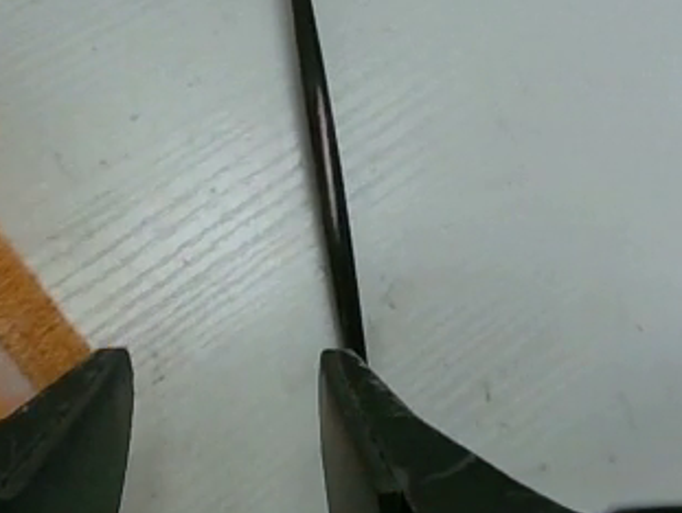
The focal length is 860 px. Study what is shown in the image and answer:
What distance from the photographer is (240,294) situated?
0.718 feet

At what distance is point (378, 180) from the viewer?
23.4 centimetres

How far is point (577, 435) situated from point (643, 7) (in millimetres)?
131

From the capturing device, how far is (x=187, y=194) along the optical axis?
8.77 inches

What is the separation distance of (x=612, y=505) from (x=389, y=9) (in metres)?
0.15

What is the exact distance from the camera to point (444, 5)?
0.829ft

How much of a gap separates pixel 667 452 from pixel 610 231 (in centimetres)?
6.1

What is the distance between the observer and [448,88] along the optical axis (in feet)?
0.81

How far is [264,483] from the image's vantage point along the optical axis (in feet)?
0.68

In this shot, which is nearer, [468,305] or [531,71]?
[468,305]

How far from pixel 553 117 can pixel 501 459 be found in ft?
0.32

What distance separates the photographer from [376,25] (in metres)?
0.25

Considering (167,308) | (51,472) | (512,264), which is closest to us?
(51,472)

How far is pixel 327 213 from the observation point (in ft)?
0.74

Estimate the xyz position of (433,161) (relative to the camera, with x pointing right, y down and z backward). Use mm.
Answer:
(25, -26, -239)

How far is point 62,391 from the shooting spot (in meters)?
0.12

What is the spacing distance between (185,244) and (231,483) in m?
0.06

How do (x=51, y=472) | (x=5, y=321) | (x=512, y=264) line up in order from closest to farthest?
(x=51, y=472), (x=5, y=321), (x=512, y=264)

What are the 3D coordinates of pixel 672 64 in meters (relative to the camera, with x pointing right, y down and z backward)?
(0.098, -0.057, -0.263)

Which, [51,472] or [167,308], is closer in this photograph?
[51,472]

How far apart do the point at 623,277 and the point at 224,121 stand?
11.7 centimetres

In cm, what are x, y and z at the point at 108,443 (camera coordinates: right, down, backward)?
(-3.5, 2.8, -12.7)

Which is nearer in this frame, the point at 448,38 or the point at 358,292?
the point at 358,292
